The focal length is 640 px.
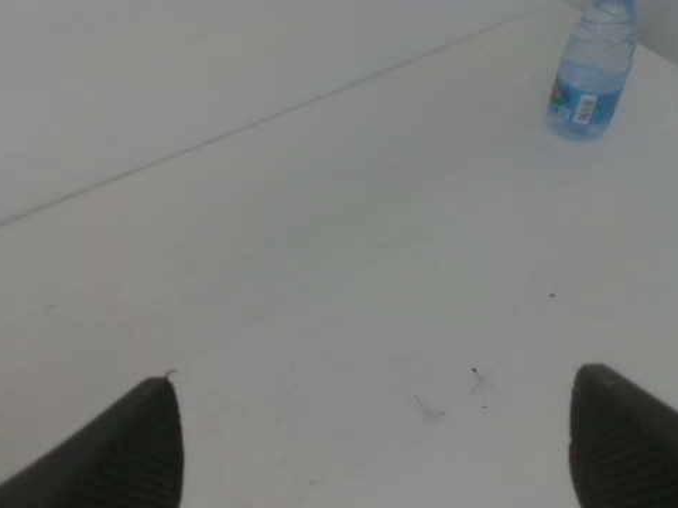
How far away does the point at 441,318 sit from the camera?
20.52 inches

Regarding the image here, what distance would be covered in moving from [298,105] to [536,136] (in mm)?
259

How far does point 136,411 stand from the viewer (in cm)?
10.1

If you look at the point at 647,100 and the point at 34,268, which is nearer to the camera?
the point at 34,268

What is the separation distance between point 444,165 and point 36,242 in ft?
1.289

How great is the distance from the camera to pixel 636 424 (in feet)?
0.304

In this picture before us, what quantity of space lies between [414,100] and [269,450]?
434 millimetres

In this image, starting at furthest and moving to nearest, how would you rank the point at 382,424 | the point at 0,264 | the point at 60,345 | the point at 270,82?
the point at 270,82, the point at 0,264, the point at 60,345, the point at 382,424

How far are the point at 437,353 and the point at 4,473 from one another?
0.317m

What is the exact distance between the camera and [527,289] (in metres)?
0.534

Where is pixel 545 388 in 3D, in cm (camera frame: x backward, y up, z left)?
(-47.2, -10.0, -15.3)

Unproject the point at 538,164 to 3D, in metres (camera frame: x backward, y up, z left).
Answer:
(-0.639, 0.090, -0.201)

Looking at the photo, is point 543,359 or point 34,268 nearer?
point 543,359

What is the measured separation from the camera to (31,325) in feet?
1.724

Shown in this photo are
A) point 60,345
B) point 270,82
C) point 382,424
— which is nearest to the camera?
point 382,424

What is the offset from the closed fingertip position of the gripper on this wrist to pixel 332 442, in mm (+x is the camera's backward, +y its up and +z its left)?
(-332, -102, 11)

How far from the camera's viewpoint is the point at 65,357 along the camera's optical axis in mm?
505

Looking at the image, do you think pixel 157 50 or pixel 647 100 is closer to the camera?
pixel 157 50

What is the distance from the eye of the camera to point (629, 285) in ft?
1.745

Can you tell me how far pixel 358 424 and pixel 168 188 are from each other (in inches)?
12.23

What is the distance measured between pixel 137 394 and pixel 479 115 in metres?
0.643

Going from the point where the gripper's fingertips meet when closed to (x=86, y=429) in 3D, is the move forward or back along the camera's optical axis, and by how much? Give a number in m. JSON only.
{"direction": "back", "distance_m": 0.022}

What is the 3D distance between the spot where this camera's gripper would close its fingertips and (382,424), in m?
0.352

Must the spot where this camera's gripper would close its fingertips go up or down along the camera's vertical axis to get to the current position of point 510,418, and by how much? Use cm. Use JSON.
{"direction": "down", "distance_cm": 8.7}

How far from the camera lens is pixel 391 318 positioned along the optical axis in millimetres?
523

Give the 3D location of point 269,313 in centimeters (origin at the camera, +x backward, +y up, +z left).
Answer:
(-52.7, -4.9, 5.7)

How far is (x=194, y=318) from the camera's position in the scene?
1.727 ft
